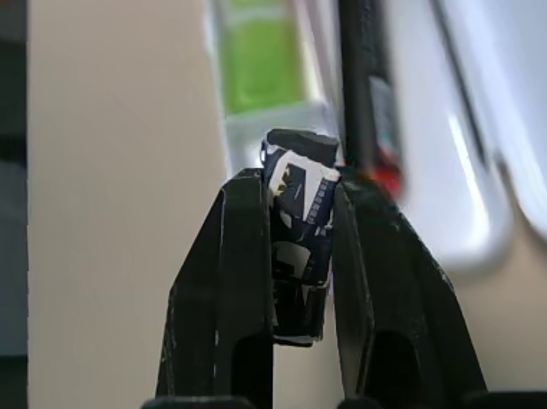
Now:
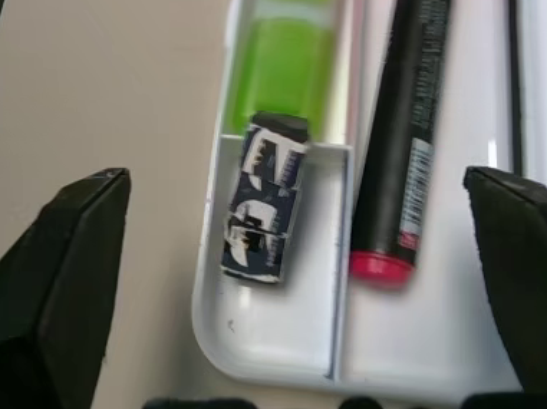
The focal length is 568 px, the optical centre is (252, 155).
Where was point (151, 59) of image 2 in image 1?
[156, 83]
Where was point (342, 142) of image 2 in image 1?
[321, 98]
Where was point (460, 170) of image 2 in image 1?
[417, 94]
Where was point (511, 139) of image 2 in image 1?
[450, 60]
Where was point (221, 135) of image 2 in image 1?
[225, 121]
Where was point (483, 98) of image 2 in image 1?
[420, 36]
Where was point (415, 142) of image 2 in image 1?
[373, 81]
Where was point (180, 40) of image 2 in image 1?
[175, 62]
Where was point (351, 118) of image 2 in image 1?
[321, 80]
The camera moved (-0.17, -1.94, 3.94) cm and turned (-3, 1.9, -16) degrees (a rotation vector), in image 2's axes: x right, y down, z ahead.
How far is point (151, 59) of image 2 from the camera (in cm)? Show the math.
Same point in image 1: (156, 83)
Lens distortion: small
With the camera's turn undone = (156, 83) rotated by (3, -1.9, 16) degrees = (164, 26)
Parallax in y = 26 - 59 = -33 px
Pixels from centre = 26 - 155 = -129 px
Depth = (focal length * move down - pixels from centre * move ahead) / parallax = (568 * (-1.94) - (-129) * 3.94) / (-33) = (-1101.92 - (-508.26)) / (-33) = -593.66 / (-33) = 18.0 cm
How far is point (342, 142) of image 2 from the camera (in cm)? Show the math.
Same point in image 1: (321, 98)
Lens distortion: small
With the camera's turn undone = (321, 98) rotated by (3, -1.9, 16) degrees = (320, 87)
Parallax in y = 87 - 142 = -55 px
Pixels from centre = 87 - 155 = -68 px
Depth = (focal length * move down - pixels from centre * move ahead) / parallax = (568 * (-1.94) - (-68) * 3.94) / (-55) = (-1101.92 - (-267.92)) / (-55) = -834 / (-55) = 15.2 cm
